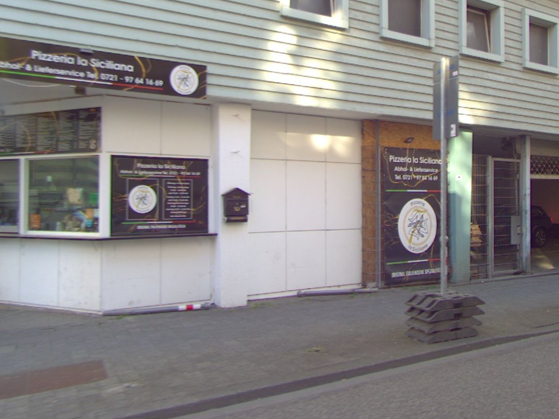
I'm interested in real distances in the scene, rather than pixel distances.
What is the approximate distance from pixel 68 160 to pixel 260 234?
3.67 metres

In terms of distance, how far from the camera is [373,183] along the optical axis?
27.4 ft

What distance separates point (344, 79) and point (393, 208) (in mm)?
2488

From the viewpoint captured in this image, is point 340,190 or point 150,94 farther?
point 340,190

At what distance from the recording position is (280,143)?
25.6ft

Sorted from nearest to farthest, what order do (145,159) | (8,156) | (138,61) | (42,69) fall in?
(42,69), (138,61), (145,159), (8,156)

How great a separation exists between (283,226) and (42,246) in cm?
359

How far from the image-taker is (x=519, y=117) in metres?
9.52

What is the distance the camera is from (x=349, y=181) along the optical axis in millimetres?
8433

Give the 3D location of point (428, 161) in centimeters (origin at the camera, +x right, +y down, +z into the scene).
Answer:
(289, -90, 886)

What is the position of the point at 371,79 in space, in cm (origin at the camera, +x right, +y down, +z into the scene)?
(156, -211, 777)

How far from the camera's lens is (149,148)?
270 inches

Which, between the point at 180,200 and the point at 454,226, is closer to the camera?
the point at 180,200

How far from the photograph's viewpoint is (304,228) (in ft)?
26.3

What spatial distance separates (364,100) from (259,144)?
1915mm

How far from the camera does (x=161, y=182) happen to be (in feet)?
22.8

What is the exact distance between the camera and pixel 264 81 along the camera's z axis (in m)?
6.92

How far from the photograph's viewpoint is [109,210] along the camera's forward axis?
671 cm

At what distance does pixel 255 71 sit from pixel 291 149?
1529 mm

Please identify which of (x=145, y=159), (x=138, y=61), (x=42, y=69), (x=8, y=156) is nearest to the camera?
(x=42, y=69)

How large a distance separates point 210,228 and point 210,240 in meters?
0.19

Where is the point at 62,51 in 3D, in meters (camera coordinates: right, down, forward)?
(-2.61, -1.85, 5.79)

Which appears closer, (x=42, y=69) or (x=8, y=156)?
(x=42, y=69)
